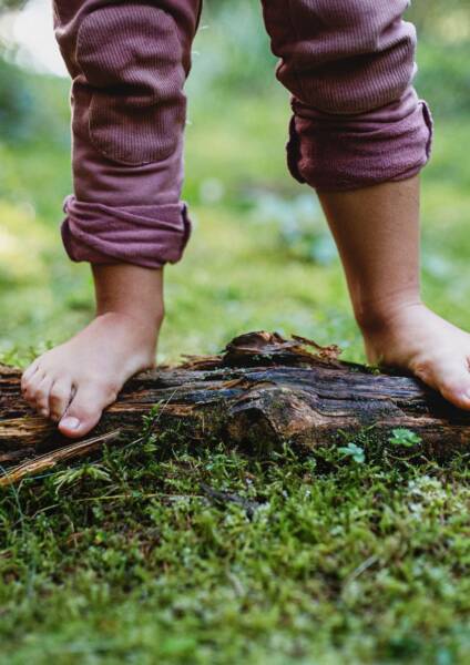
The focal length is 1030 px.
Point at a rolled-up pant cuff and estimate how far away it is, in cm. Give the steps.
Location: (359, 145)
Endpoints: (287, 155), (431, 134)
Size in pixels = sqrt((431 - 287)^2 + (155 - 134)^2) = 146 px
Physical size: about 11.0 cm
Depth = focal length * physical size / size in pixels = 1030 * 11.0 / 146 = 77.6 cm
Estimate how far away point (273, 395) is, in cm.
72.3
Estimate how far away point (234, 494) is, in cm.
68.5
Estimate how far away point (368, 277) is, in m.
0.812
